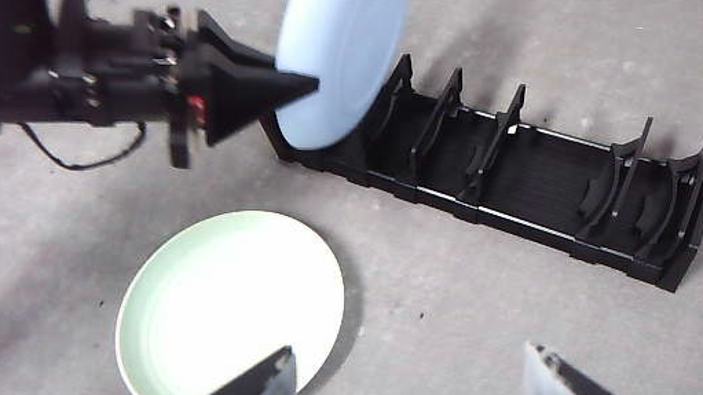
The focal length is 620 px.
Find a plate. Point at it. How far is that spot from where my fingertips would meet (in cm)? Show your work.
Where the fingertips would meet: pixel (421, 361), depth: about 13.4 cm
Plate: pixel (248, 284), depth: about 57.4 cm
Ahead = object depth - fingertip depth = 57.4 - 13.4 = 44.0 cm
Right of the fingertips: about -16.1 cm
Down from the fingertips: about 1.4 cm
Total distance = sqrt(ahead^2 + right^2 + down^2) = sqrt(44.0^2 + (-16.1)^2 + 1.4^2) = 46.9 cm
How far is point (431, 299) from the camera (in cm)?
54.6
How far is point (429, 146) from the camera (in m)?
0.598
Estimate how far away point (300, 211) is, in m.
0.605
